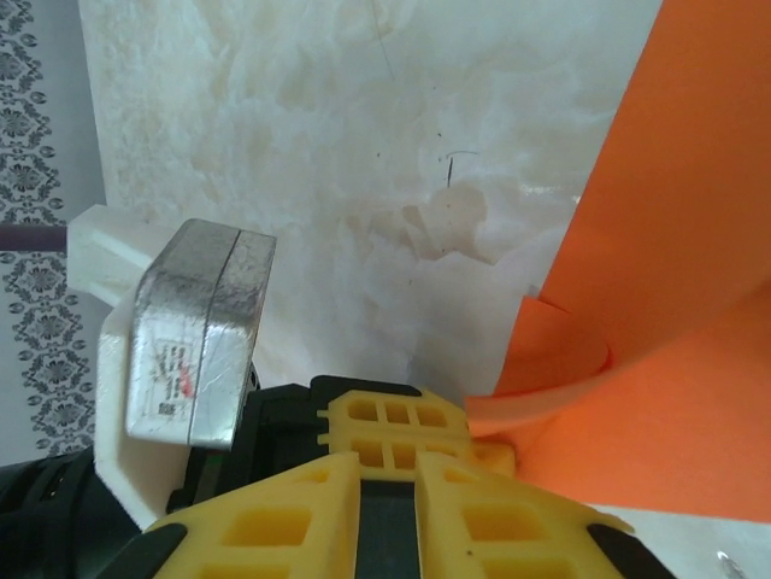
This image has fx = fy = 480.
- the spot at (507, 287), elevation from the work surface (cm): 0.0
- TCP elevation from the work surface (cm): 7.5
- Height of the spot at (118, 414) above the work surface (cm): 11.3
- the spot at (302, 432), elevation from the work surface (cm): 6.3
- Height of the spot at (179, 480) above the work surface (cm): 9.6
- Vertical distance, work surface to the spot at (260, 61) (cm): 0.0
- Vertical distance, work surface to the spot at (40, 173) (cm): 4.9
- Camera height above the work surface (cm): 13.1
